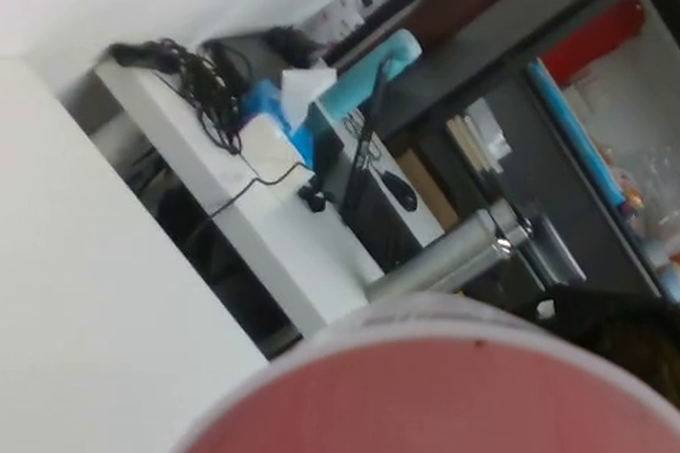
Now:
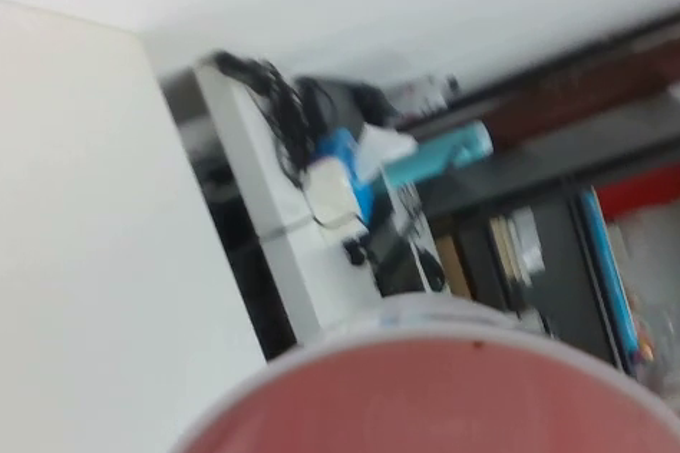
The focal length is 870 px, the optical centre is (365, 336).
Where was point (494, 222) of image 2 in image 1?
[450, 123]
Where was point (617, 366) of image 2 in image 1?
[611, 224]
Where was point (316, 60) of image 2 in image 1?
[217, 20]
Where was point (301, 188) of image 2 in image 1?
[239, 153]
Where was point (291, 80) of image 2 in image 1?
[197, 48]
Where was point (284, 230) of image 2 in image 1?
[233, 200]
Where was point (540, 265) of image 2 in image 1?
[506, 149]
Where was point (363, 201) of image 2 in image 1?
[302, 146]
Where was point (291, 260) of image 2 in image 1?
[249, 228]
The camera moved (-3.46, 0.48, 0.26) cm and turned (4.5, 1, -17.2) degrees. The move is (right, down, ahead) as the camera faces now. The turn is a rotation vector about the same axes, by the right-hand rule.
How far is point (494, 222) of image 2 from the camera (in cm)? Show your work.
Match in image 1: (450, 123)
Lens distortion: small
Corrected for the turn = (450, 123) rotated by (-4.5, -1, 17.2) degrees = (482, 225)
Shift in x = 482 - 494 = -12 px
Pixels from centre = 482 - 365 = 117 px
Depth = (focal length * move right - pixels from centre * move ahead) / shift = (870 * (-3.46) - 117 * 0.26) / (-12) = (-3010.2 - 30.42) / (-12) = -3040.62 / (-12) = 253.4 cm
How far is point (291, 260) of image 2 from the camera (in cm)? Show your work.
Match in image 1: (249, 228)
Lens distortion: small
Corrected for the turn = (249, 228) rotated by (-4.5, -1, 17.2) degrees = (262, 264)
Shift in x = 262 - 291 = -29 px
Pixels from centre = 262 - 365 = -103 px
Depth = (focal length * move right - pixels from centre * move ahead) / shift = (870 * (-3.46) - (-103) * 0.26) / (-29) = (-3010.2 - (-26.78)) / (-29) = -2983.42 / (-29) = 102.9 cm
